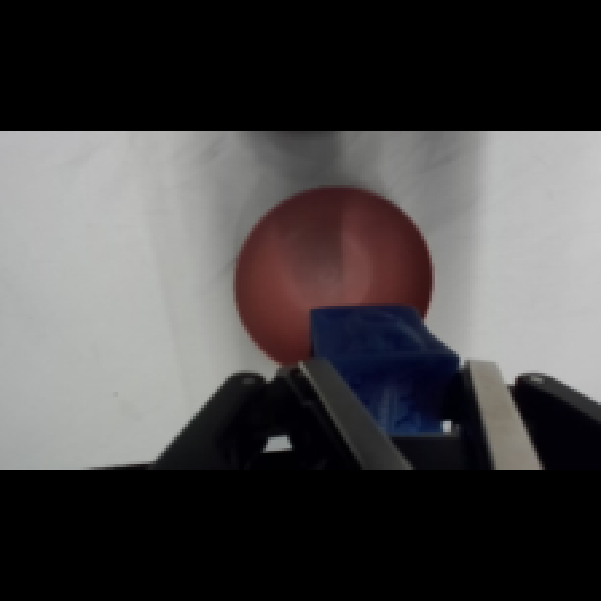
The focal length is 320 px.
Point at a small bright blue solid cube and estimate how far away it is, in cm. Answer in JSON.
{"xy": [401, 371], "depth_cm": 12.0}
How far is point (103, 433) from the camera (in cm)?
39.6
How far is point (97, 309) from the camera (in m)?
0.35
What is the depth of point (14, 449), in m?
0.40
